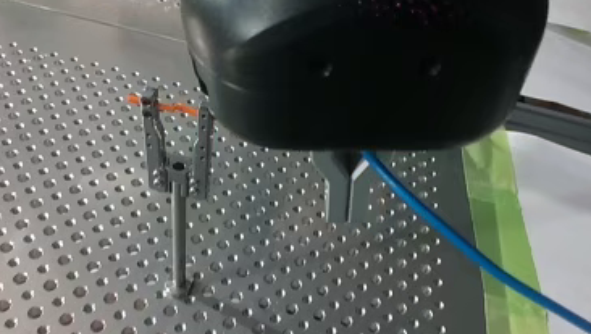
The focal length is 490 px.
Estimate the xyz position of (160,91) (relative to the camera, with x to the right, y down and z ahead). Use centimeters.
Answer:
(-12.8, -7.2, 47.6)

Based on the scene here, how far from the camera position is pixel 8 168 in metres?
0.387

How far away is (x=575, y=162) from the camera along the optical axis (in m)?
0.506

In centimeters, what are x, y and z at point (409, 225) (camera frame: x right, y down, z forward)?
(9.7, 5.0, 41.4)

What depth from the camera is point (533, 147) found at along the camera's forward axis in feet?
1.661

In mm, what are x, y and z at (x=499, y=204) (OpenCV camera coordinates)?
(190, 34, 450)

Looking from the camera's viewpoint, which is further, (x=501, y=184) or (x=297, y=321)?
(x=501, y=184)

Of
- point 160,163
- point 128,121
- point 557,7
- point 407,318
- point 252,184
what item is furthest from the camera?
point 557,7

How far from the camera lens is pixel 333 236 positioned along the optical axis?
0.393 m

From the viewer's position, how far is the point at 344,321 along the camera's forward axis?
1.136 feet

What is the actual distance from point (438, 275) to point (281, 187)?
14.7cm

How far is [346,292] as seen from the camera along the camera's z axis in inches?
14.21

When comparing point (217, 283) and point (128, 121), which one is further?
point (128, 121)

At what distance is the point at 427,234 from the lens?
410 mm

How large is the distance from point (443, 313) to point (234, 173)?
7.97 inches

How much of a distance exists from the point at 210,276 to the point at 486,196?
266 millimetres

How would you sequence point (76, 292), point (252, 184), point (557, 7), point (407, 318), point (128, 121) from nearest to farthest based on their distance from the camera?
point (76, 292) → point (407, 318) → point (252, 184) → point (128, 121) → point (557, 7)

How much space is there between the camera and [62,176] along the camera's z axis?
39.0 cm

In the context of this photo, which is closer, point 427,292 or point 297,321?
point 297,321

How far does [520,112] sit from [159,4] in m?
0.437

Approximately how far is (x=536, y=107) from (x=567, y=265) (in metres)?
0.236

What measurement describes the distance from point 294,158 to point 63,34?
27.3 centimetres

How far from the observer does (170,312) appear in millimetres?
330
